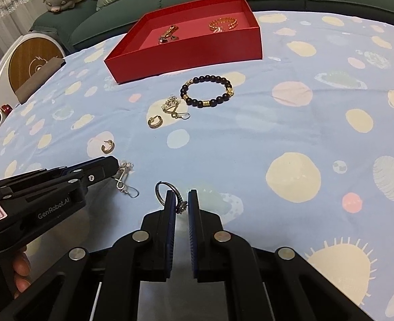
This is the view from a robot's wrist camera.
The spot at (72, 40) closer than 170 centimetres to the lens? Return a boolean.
true
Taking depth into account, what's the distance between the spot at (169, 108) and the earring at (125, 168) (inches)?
Estimated: 3.6 inches.
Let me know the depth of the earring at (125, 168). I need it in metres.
I'd estimate 0.207 metres.
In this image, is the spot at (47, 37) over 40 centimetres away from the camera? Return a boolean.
true
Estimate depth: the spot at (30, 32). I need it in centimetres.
Looks like 94.1 centimetres.
